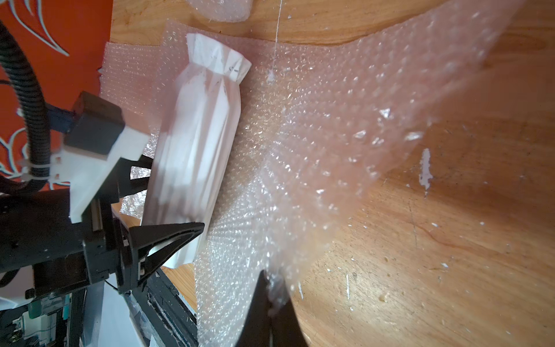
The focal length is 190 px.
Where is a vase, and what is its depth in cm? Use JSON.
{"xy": [204, 120], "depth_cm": 20.6}
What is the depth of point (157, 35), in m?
0.377
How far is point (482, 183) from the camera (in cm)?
13.1
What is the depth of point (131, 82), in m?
0.442
